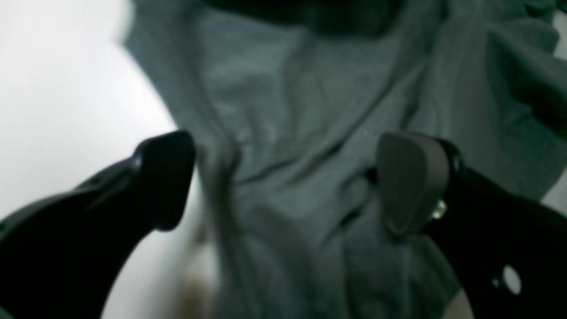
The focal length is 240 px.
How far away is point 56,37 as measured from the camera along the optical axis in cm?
13.8

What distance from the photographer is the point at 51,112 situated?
0.133 meters

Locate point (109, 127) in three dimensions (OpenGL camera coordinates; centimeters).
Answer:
(-10.2, 2.0, -13.6)

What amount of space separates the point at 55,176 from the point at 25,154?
20 mm

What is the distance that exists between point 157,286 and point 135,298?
13mm

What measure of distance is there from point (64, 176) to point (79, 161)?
0.035 ft

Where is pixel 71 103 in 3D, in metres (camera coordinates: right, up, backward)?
(-0.123, 0.033, -0.135)

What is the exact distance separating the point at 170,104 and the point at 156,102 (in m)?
0.016

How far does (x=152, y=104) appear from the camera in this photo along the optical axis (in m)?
0.133

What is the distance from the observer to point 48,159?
130mm

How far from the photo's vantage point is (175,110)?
0.391ft

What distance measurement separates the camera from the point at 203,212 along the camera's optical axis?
11.5cm

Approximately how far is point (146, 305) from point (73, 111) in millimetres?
116

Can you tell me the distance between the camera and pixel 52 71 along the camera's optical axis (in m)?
0.135

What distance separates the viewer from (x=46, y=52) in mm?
136

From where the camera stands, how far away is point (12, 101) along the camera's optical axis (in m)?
0.131

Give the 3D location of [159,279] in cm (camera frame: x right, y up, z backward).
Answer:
(-7.1, -6.5, -13.2)

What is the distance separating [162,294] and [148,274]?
0.046 feet
